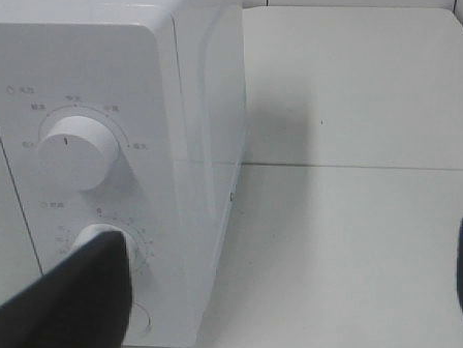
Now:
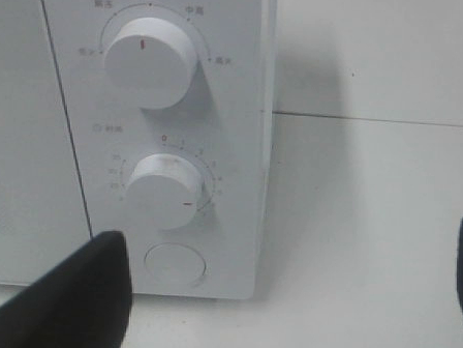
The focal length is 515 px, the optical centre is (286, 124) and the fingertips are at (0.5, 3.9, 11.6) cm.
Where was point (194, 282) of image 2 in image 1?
[142, 332]
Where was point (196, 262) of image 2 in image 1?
[142, 315]
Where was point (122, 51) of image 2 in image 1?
[50, 146]
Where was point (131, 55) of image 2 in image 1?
[58, 149]
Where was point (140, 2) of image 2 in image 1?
[67, 104]
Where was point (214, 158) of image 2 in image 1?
[143, 226]
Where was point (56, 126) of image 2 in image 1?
[10, 204]
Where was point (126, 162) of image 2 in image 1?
[70, 231]
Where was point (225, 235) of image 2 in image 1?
[163, 291]
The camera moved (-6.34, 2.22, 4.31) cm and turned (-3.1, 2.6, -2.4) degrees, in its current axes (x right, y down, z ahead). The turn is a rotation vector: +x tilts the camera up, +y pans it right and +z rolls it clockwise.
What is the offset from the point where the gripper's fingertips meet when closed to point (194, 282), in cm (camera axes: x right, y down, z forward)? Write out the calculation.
Match in image 1: (142, 332)
Lens distortion: small
Without the rotation = (142, 332) rotated by (3.1, -2.6, 2.4) degrees = (112, 296)
Parallax in x = 112 − 194 = -82 px
Pixels from centre = 112 − 286 = -174 px
Depth = (focal length × move right − pixels from centre × move ahead) ÷ parallax = (515 × (-6.34) − (-174) × 4.31) ÷ (-82) = (-3265.1 − (-749.94)) ÷ (-82) = -2515.16 ÷ (-82) = 30.7 cm
Right of the camera = (x − centre x) × depth ÷ focal length = (194 − 286) × 30.7 ÷ 515 = -5.5 cm
Down from the camera = (y − centre y) × depth ÷ focal length = (282 − 124) × 30.7 ÷ 515 = 9.4 cm
Offset = (right, down, depth) − fingertips = (-5.5, 9.4, 30.7) − (0.5, 3.9, 11.6) = (-6.0, 5.5, 19.1) cm
Is that point where the fingertips would close? no
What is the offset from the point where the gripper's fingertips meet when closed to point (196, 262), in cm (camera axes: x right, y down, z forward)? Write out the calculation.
Match in image 1: (142, 315)
Lens distortion: small
Without the rotation = (142, 315) rotated by (3.1, -2.6, 2.4) degrees = (112, 280)
Parallax in x = 112 − 196 = -84 px
Pixels from centre = 112 − 286 = -174 px
Depth = (focal length × move right − pixels from centre × move ahead) ÷ parallax = (515 × (-6.34) − (-174) × 4.31) ÷ (-84) = (-3265.1 − (-749.94)) ÷ (-84) = -2515.16 ÷ (-84) = 29.9 cm
Right of the camera = (x − centre x) × depth ÷ focal length = (196 − 286) × 29.9 ÷ 515 = -5.2 cm
Down from the camera = (y − centre y) × depth ÷ focal length = (262 − 124) × 29.9 ÷ 515 = 8.0 cm
Offset = (right, down, depth) − fingertips = (-5.2, 8.0, 29.9) − (0.5, 3.9, 11.6) = (-5.7, 4.1, 18.3) cm
Is that point where the fingertips would close? no
